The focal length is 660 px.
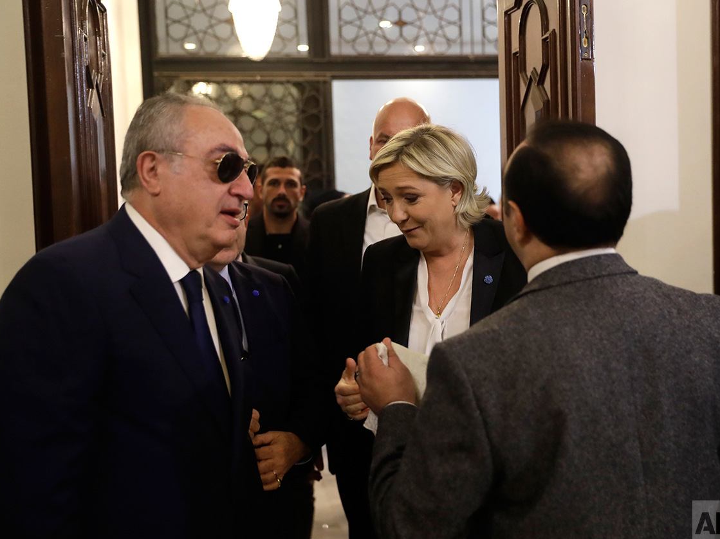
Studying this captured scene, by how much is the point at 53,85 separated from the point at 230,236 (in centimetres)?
118

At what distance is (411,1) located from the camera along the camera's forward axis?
243 inches

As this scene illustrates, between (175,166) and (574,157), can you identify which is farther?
(175,166)

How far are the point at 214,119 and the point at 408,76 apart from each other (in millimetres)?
4991

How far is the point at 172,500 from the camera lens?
1.42 m

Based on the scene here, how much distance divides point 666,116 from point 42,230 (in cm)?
234

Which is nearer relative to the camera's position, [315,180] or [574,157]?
[574,157]

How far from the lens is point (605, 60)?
2457 millimetres

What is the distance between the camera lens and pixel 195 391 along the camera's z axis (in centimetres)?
143

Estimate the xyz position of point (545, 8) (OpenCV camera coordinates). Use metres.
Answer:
(0.75, -1.05, 2.63)

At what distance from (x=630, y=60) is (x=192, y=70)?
175 inches

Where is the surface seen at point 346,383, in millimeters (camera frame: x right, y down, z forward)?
(-34, 291, 1685)

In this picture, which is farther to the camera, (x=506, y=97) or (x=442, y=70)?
(x=442, y=70)

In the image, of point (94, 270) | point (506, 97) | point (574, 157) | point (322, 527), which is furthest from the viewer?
point (322, 527)

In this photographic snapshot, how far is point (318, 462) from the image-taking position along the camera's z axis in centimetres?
313

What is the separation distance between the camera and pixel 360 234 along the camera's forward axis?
2.83 m

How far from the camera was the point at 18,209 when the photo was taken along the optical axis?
96.4 inches

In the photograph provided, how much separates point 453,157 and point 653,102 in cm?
96

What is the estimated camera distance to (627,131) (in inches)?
97.6

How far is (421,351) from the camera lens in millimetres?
2020

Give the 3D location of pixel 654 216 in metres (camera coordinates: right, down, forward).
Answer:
(1.12, -0.20, 2.50)

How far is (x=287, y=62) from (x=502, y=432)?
18.2 feet

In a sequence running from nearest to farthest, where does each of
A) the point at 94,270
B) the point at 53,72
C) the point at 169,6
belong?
the point at 94,270
the point at 53,72
the point at 169,6
